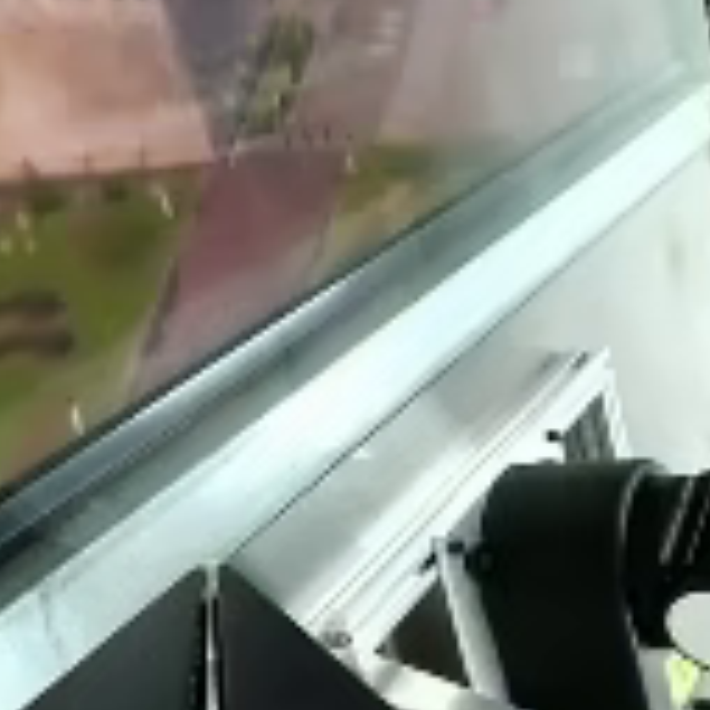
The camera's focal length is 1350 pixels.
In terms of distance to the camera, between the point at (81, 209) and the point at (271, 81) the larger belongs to the point at (271, 81).
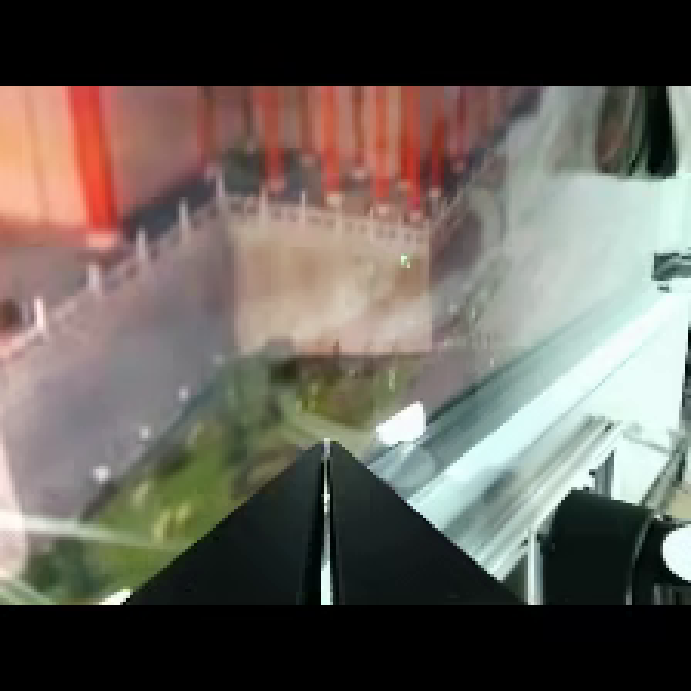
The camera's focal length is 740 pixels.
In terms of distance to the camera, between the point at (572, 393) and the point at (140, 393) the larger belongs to the point at (572, 393).
